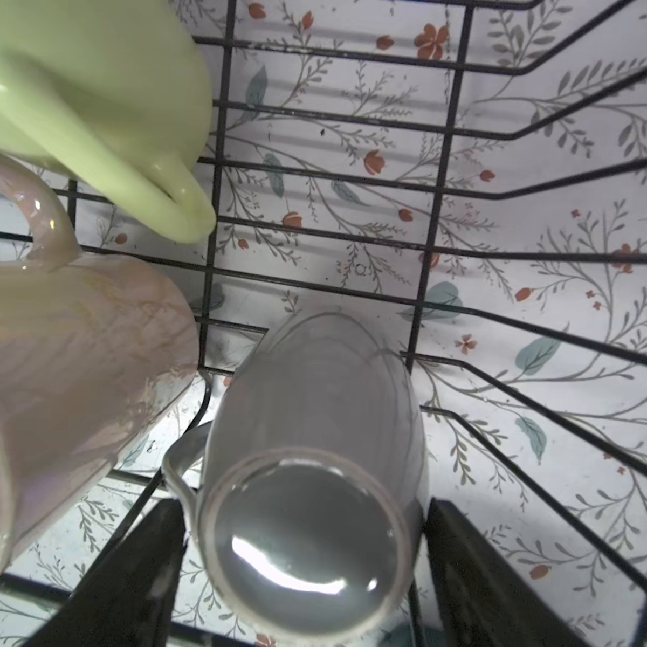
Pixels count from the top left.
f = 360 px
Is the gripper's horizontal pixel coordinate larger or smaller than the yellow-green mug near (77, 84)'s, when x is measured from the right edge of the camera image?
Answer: smaller
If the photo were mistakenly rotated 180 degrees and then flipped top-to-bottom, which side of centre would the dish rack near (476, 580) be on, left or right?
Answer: left
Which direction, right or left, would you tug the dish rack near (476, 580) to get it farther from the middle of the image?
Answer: right
